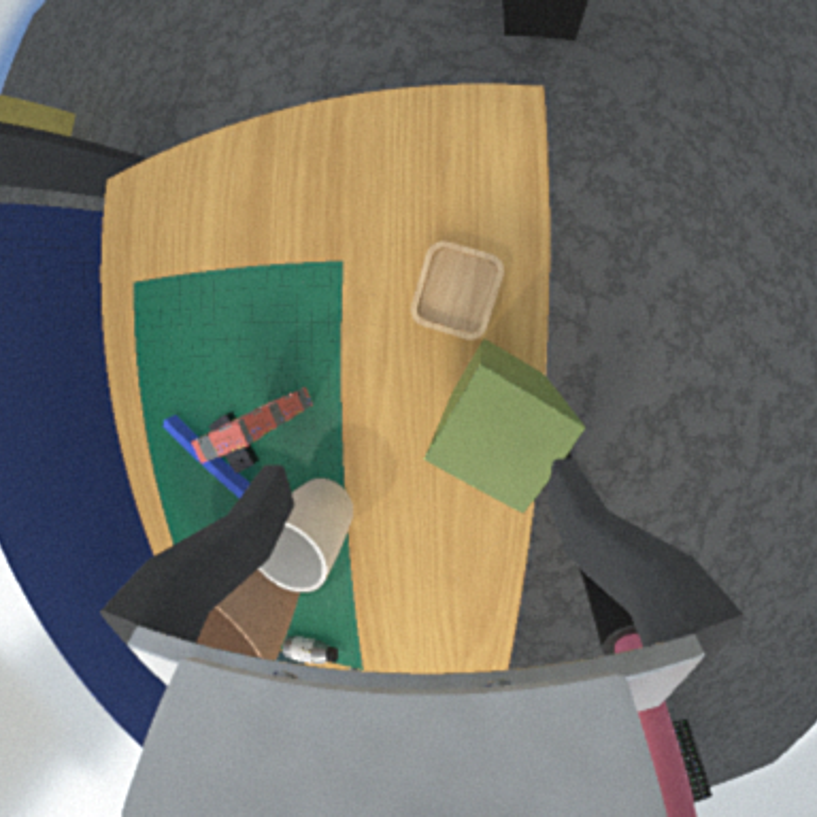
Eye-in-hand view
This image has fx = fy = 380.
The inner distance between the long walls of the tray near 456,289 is 3 inches.
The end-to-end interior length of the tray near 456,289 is 3 inches.
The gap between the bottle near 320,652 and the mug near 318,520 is 8 inches.
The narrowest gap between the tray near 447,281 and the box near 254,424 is 6 inches.
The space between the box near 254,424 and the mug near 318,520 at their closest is 3 inches.
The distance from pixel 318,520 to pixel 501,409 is 10 inches.
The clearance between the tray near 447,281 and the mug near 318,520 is 9 inches.
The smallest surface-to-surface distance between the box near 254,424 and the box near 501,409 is 7 inches.
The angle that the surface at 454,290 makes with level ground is 0°.
